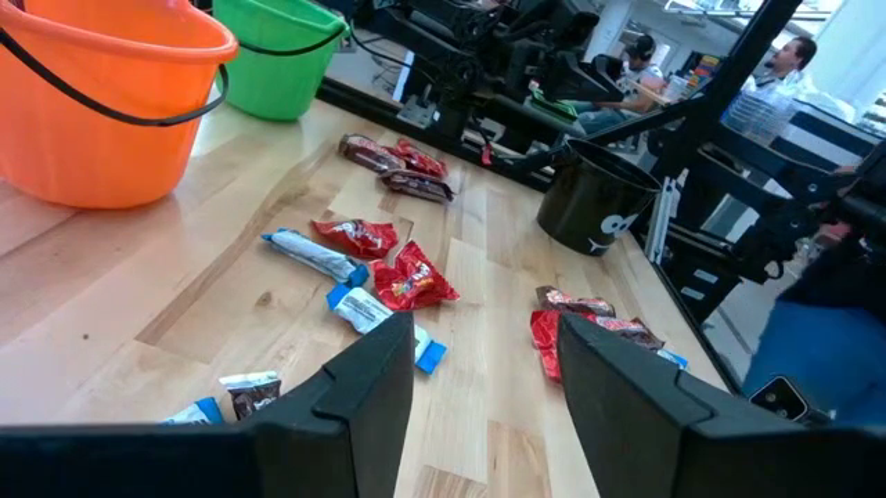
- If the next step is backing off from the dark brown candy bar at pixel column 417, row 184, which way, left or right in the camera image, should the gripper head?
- Right.
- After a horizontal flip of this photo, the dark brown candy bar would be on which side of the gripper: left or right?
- Right.
